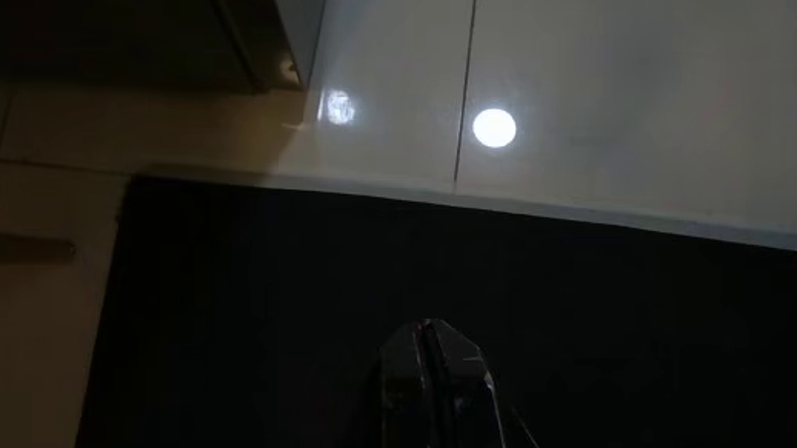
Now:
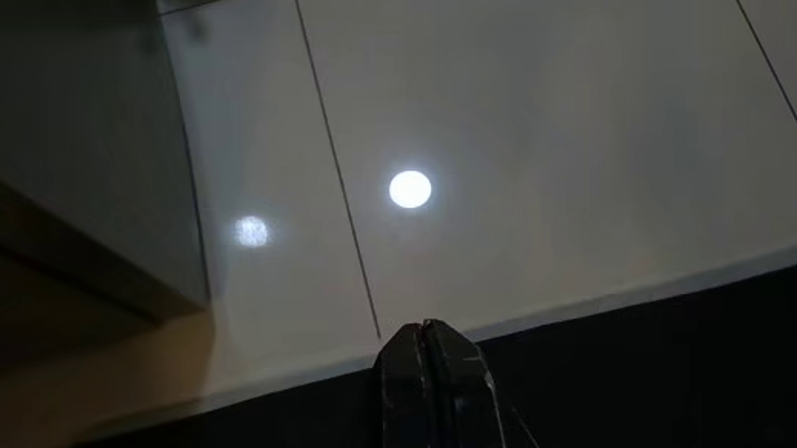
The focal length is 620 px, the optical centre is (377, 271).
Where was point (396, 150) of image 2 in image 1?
[537, 13]
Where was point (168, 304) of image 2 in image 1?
[273, 62]
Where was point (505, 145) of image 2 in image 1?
[647, 47]
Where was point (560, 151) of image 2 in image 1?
[700, 73]
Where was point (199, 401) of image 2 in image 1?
[264, 176]
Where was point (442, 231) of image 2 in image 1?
[552, 106]
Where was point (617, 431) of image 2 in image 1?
[647, 350]
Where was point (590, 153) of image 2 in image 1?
[729, 85]
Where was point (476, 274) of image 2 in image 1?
[569, 157]
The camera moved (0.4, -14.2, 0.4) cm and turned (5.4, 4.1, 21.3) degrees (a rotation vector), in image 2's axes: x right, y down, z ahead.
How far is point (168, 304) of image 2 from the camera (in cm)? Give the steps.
Match in image 1: (273, 62)
Lens distortion: small
Corrected for the turn = (273, 62) rotated by (-5.4, -4.1, -21.3) degrees = (172, 180)
Parallax in y = 180 − 304 = -124 px
Pixels from centre = 180 − 271 = -91 px
Depth = (focal length × move down − pixels from centre × move ahead) ÷ parallax = (620 × (-14.2) − (-91) × 0.4) ÷ (-124) = (-8804 − (-36.4)) ÷ (-124) = -8767.6 ÷ (-124) = 70.7 cm
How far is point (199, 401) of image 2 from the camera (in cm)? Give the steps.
Match in image 1: (264, 176)
Lens distortion: small
Corrected for the turn = (264, 176) rotated by (-5.4, -4.1, -21.3) degrees = (203, 289)
Parallax in y = 289 − 401 = -112 px
Pixels from centre = 289 − 271 = 18 px
Depth = (focal length × move down − pixels from centre × move ahead) ÷ parallax = (620 × (-14.2) − 18 × 0.4) ÷ (-112) = (-8804 − 7.2) ÷ (-112) = -8811.2 ÷ (-112) = 78.7 cm
